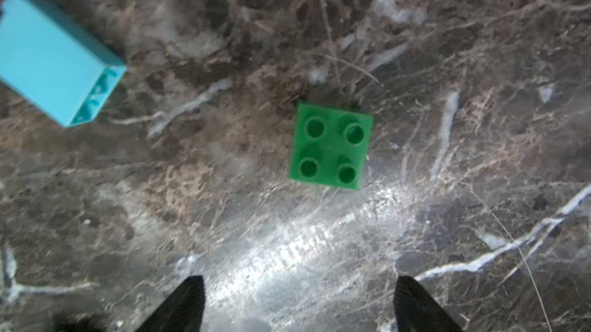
The light blue brick at (x=52, y=59) is located 13 cm from the end effector's fingertips.
The green four-stud brick at (x=331, y=147) lies to the gripper's right.
On the wrist cam picture, the green four-stud brick at (x=331, y=147) is away from where the fingers aim, vertically, by 4 cm up.
The approach-axis offset between the TCP and the green four-stud brick at (x=331, y=147) is 3 cm.
